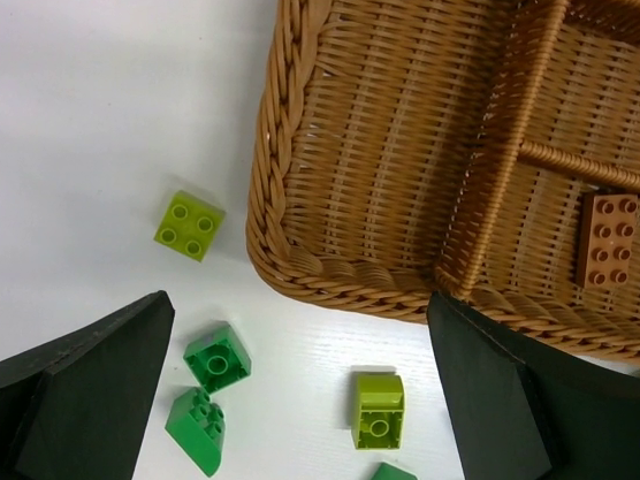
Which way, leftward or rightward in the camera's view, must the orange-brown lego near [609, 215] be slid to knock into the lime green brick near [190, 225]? leftward
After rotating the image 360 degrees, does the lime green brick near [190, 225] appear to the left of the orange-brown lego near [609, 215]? yes
